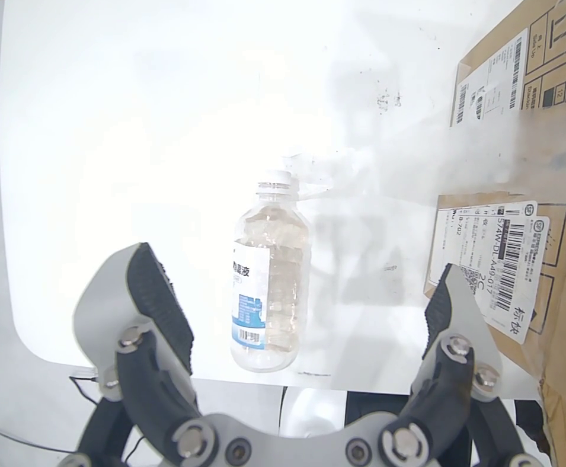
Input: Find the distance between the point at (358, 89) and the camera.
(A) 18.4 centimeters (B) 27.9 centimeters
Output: (B) 27.9 centimeters
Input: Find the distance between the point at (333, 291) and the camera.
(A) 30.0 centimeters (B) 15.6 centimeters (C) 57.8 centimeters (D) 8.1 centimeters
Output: (A) 30.0 centimeters
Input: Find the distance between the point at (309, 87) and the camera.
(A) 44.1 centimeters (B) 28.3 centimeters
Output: (B) 28.3 centimeters
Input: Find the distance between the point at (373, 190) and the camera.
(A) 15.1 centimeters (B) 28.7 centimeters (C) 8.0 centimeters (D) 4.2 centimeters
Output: (B) 28.7 centimeters
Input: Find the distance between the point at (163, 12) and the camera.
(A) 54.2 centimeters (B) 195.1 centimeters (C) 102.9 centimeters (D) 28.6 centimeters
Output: (D) 28.6 centimeters
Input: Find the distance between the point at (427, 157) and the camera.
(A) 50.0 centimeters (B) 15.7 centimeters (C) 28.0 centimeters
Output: (C) 28.0 centimeters
